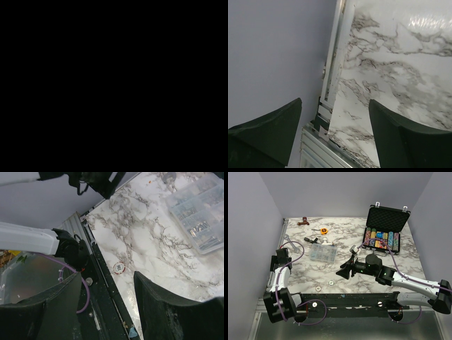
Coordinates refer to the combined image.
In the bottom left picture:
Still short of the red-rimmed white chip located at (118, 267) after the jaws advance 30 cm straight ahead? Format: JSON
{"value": false}

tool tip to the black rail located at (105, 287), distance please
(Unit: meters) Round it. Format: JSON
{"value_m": 0.28}

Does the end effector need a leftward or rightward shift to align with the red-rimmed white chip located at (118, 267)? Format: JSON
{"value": "right"}

